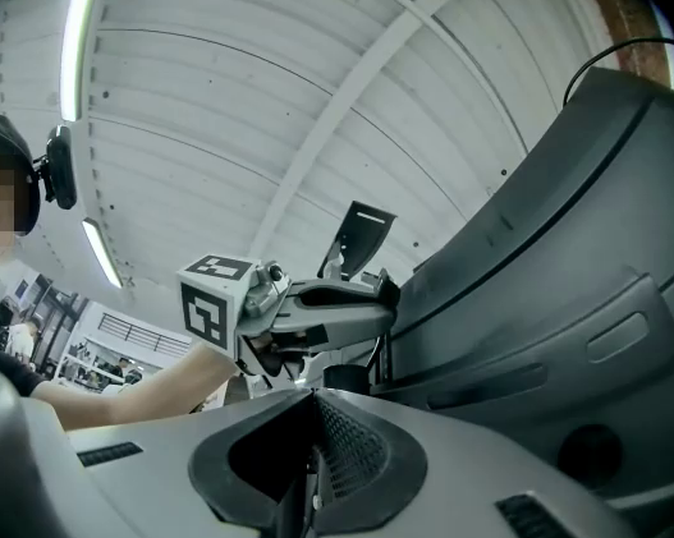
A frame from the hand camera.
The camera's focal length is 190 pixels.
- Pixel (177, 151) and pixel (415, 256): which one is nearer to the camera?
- It looks like pixel (177, 151) is nearer.
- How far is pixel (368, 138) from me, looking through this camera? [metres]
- Depth: 1.25 metres.
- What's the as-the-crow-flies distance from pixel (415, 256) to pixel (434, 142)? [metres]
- Close to 1.14 metres.
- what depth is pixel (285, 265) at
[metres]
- Estimated at 2.04 metres.
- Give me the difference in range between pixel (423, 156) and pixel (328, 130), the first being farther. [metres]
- Around 0.20 metres, I think.
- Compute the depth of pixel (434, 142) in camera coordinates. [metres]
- It's roughly 1.25 metres from the lens.
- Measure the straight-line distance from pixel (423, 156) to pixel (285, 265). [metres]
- Just about 1.60 metres.
